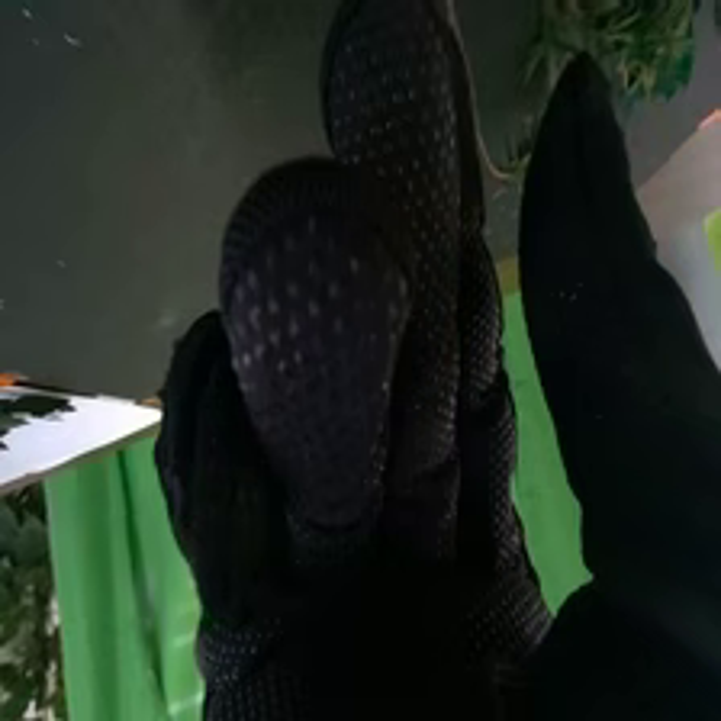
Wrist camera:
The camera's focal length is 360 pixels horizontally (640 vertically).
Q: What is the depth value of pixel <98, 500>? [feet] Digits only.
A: 4.2
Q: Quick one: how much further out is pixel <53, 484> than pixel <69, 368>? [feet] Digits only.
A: 3.4
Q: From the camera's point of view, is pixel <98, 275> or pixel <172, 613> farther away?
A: pixel <172, 613>
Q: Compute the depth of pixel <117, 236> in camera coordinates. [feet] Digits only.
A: 0.5
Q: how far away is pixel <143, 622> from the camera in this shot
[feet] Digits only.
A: 4.1
